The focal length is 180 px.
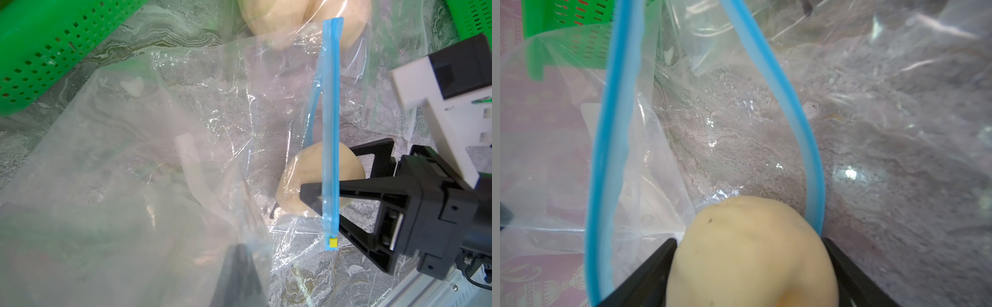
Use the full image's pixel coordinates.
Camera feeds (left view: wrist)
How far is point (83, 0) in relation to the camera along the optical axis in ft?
0.31

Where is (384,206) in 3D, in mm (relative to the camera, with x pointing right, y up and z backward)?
(98, -36, -135)

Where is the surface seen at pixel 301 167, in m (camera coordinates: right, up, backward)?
(0.054, -0.013, -0.185)

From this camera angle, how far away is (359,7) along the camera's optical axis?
0.18 metres

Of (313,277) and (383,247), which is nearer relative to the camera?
(383,247)

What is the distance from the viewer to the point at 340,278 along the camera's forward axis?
266 millimetres

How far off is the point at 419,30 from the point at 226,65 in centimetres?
35.0

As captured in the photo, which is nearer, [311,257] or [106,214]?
[106,214]

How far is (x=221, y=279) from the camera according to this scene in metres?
0.07

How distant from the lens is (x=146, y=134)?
181 mm

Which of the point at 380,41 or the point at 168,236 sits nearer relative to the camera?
the point at 168,236

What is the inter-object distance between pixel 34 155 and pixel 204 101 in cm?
15.6

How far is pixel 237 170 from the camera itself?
211mm

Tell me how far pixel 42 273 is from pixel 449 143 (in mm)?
339

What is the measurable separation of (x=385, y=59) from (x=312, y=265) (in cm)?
30.9

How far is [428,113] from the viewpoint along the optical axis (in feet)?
0.46

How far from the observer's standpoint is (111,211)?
0.17 m
